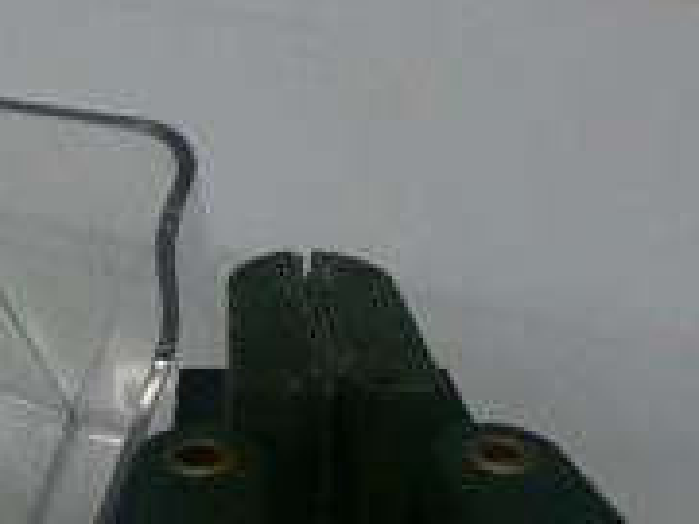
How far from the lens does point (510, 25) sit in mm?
252

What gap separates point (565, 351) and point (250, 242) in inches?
3.04

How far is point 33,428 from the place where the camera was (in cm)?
18.0

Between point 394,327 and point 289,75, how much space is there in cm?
16.6

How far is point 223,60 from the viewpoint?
9.62 inches

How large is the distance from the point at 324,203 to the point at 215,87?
52 mm

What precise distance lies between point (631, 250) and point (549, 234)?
0.74 inches

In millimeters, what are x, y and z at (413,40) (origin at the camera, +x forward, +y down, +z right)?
(249, -64, 17)

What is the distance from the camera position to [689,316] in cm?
20.2

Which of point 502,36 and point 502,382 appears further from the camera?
point 502,36

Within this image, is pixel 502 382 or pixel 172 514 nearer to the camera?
pixel 172 514

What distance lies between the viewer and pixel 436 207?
0.712 feet

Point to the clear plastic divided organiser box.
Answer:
[153,227]

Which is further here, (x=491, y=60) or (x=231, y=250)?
(x=491, y=60)

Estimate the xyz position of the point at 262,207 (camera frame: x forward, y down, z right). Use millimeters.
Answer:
(216, -14, -23)

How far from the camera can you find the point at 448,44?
248mm

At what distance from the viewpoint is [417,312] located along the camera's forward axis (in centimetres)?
20.0

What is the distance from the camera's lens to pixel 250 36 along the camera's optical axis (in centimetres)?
25.0
